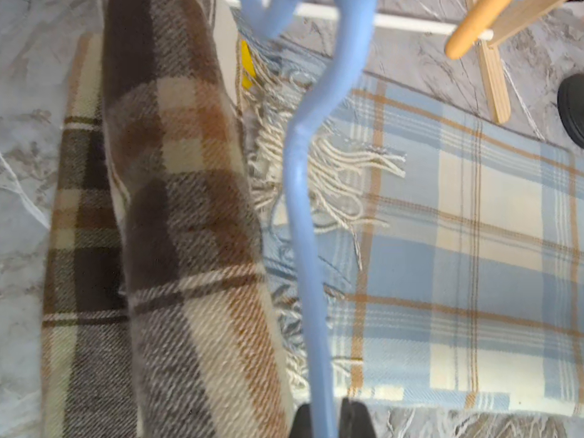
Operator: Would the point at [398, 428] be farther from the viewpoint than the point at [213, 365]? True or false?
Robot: true
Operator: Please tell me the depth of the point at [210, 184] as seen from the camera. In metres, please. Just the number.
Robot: 0.171
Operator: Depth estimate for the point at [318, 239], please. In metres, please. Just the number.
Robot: 0.388
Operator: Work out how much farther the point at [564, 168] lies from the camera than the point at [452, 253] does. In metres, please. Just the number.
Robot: 0.078
